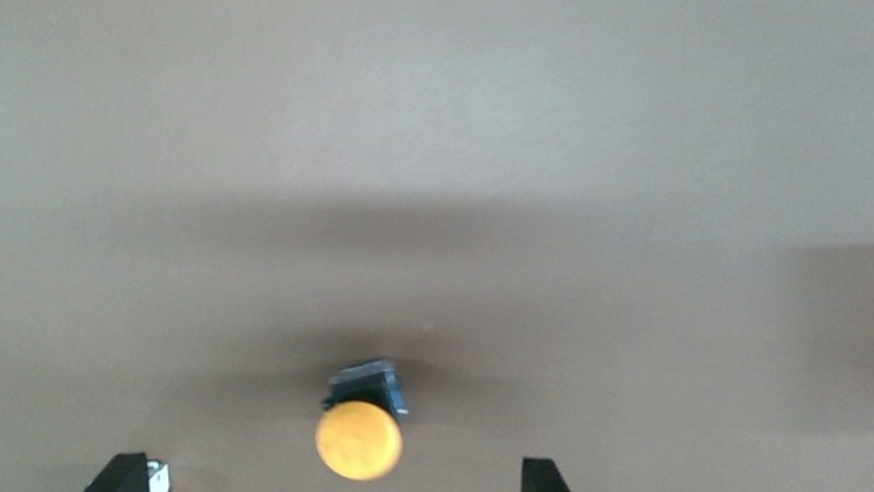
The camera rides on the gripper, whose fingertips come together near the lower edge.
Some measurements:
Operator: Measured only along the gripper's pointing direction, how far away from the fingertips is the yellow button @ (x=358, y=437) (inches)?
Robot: roughly 5.2 in
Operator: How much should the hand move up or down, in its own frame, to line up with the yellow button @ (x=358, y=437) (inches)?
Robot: down: 1.9 in
